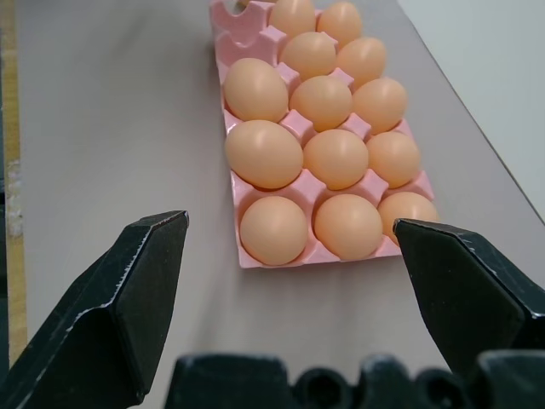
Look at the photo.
<question>Quick one: is the pale orange egg at [347, 221] under 0.05 metres wide? Write 1 for yes and 0 for no.</question>
<answer>1</answer>
<question>Which is at less depth: the egg carton or the pale orange egg at [347, 221]?</question>
<answer>pale orange egg</answer>
<question>Estimate the real-world distance between the egg carton at [244, 34] and the pale orange egg at [347, 221]. (Unit: m) Leave out the unit.</question>
<answer>0.195</answer>
